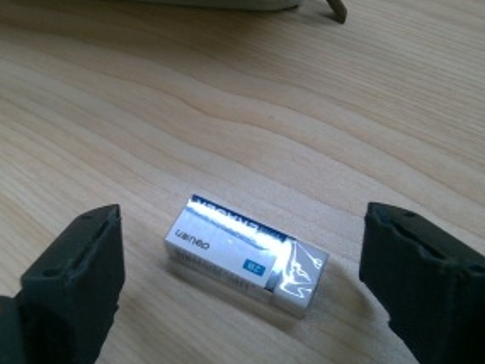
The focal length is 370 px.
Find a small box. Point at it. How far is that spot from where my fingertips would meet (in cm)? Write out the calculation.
Where the fingertips would meet: pixel (239, 222), depth ≈ 11.2 cm
Small box: pixel (222, 244), depth ≈ 10.4 cm
Forward = object depth − fingertip depth = 10.4 − 11.2 = -0.8 cm
Right of the fingertips ≈ -0.6 cm
Down from the fingertips ≈ 0.6 cm
Distance = √(forward² + right² + down²) = √((-0.8)² + (-0.6)² + 0.6²) = 1.2 cm
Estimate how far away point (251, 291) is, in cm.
10.3
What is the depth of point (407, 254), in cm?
7.3
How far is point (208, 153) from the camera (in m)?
0.133
